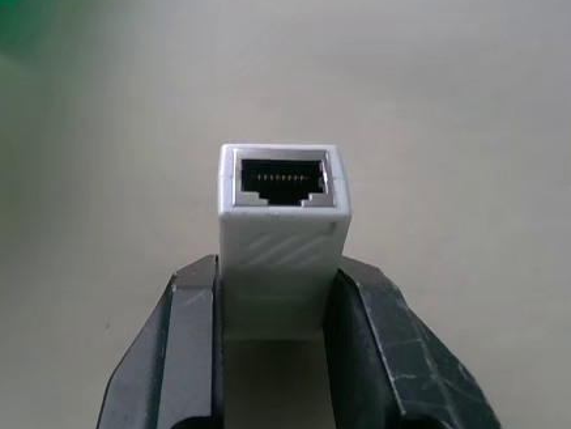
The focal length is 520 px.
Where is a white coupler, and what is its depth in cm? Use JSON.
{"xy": [280, 211], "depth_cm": 7.9}
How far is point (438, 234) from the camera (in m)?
0.12
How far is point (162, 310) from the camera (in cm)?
7.6
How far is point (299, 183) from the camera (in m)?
0.09
